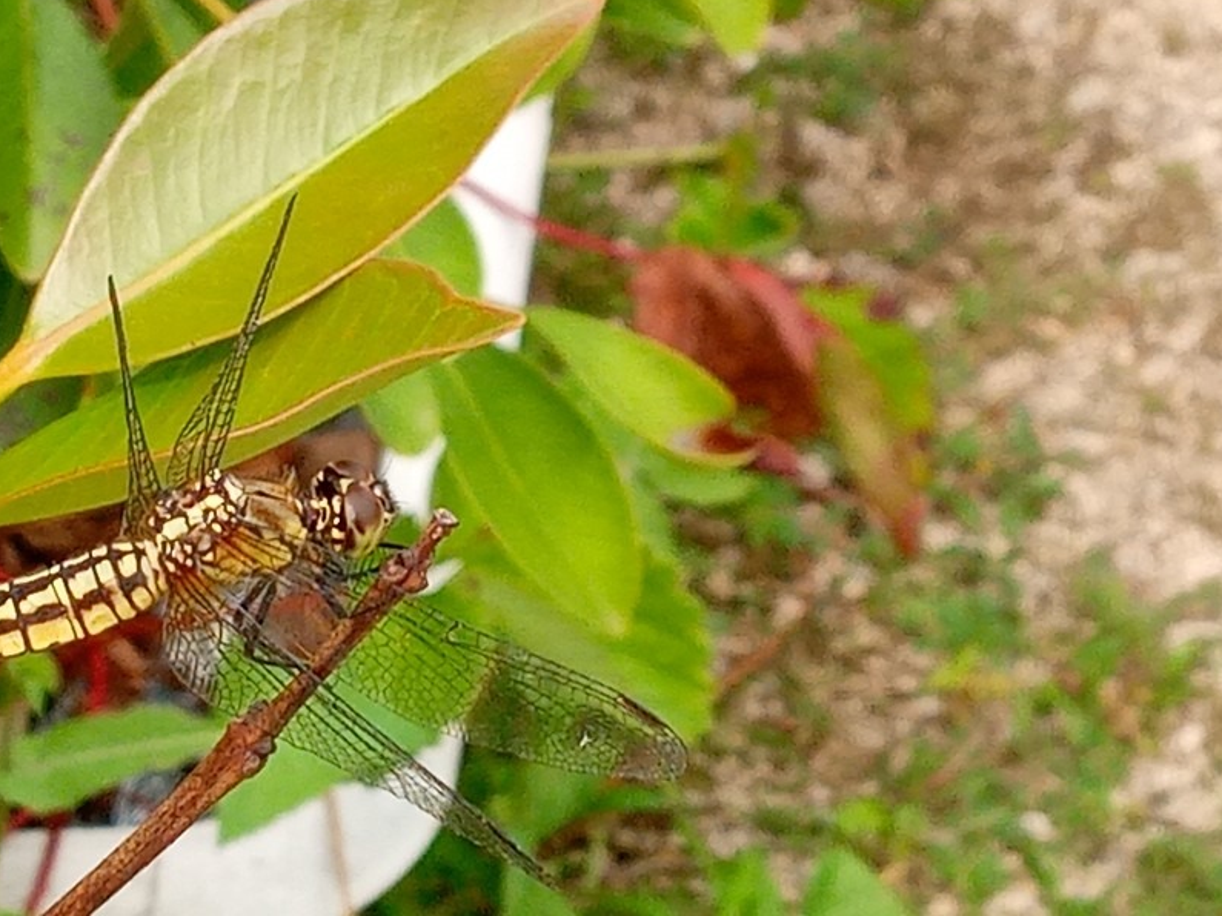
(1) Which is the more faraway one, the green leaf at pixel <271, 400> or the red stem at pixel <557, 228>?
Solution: red stem
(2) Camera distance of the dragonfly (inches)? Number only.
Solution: 6.2
